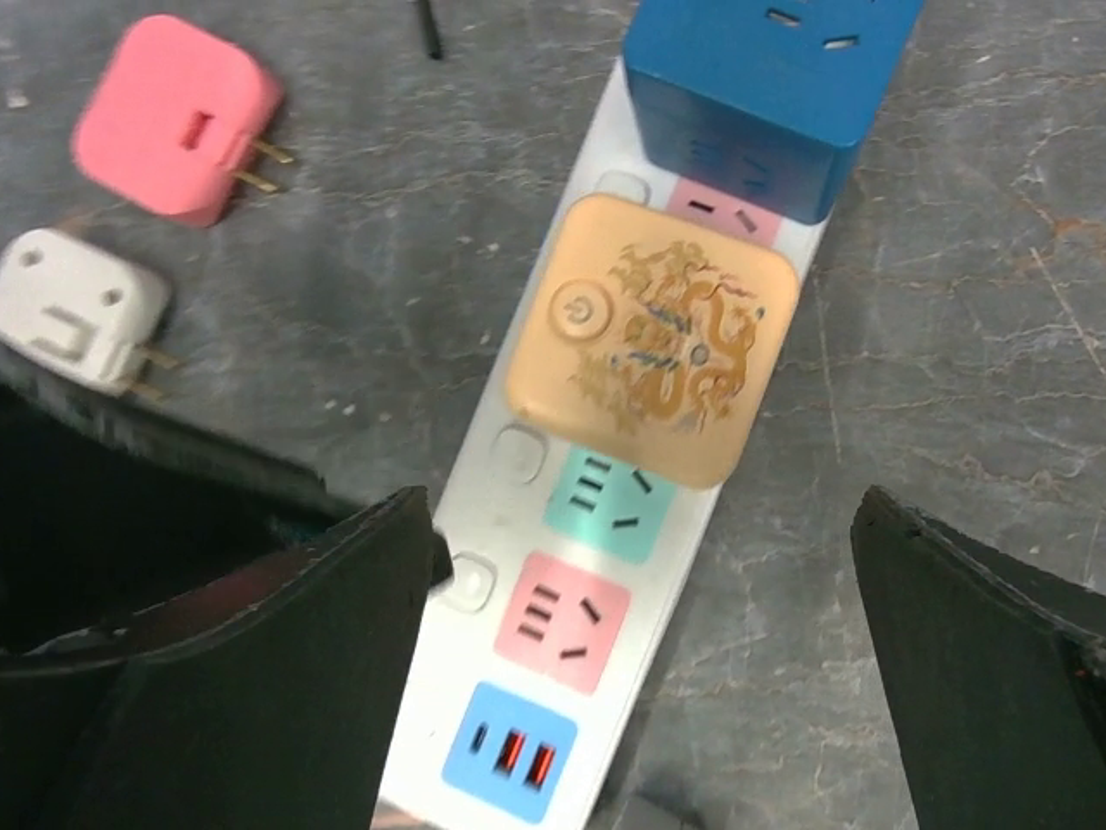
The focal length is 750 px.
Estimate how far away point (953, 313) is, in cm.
24.5
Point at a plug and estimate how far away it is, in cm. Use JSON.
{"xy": [182, 104], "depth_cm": 26.2}
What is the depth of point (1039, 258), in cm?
24.2
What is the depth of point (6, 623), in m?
0.11
